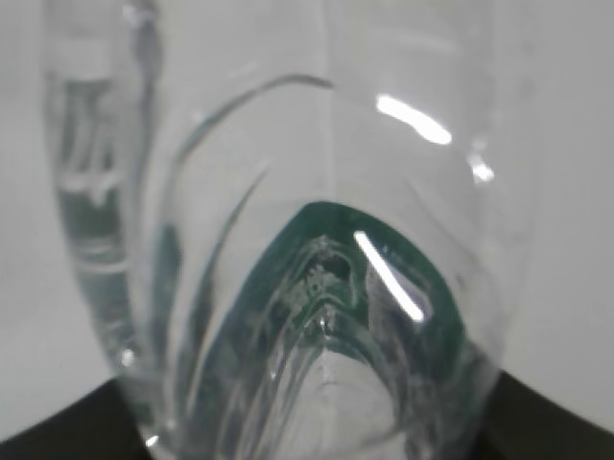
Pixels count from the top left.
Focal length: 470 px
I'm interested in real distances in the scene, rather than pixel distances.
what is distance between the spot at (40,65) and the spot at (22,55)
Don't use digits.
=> ten millimetres
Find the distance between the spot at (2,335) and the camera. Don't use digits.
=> two hundred forty-nine millimetres
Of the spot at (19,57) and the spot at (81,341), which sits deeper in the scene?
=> the spot at (81,341)
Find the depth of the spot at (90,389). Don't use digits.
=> three hundred twenty-three millimetres
